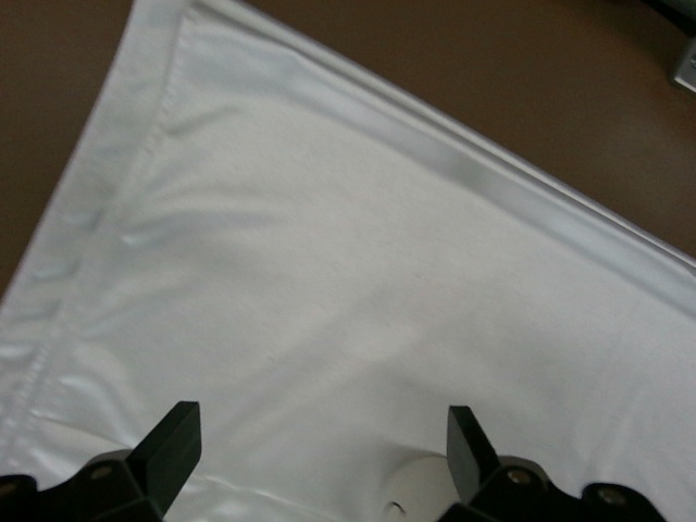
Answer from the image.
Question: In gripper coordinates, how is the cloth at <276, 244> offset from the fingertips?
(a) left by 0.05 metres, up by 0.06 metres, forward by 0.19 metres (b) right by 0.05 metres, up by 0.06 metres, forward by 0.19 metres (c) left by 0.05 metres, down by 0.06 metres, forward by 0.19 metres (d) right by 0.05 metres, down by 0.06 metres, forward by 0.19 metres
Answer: (a)

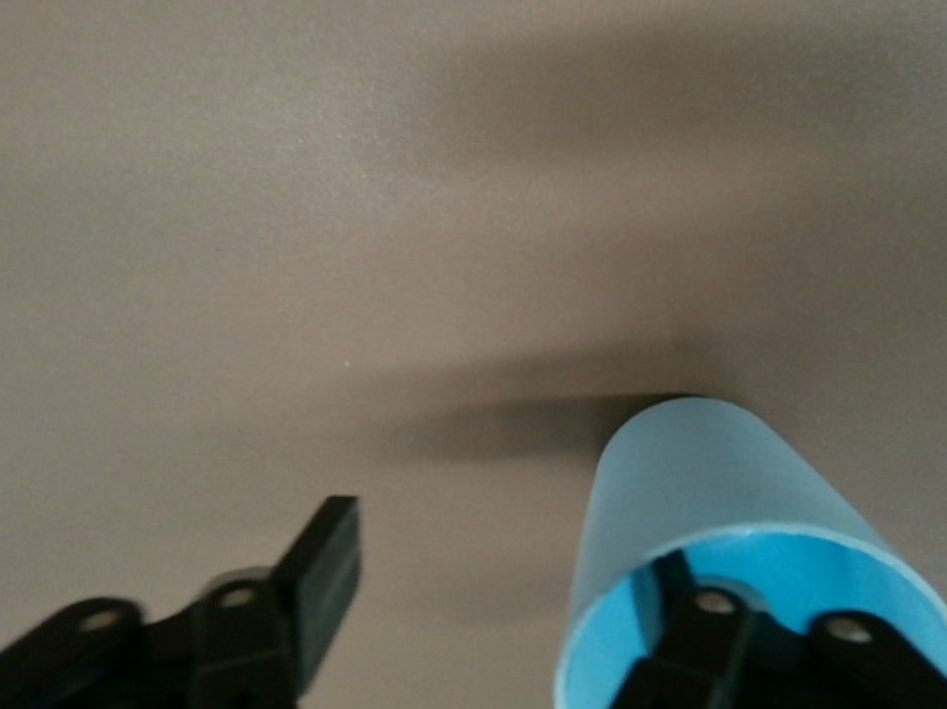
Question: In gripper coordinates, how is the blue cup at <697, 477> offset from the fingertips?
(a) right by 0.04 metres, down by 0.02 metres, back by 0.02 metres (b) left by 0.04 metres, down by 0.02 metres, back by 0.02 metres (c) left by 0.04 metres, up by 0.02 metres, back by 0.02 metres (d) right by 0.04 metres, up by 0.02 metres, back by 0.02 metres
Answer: (d)

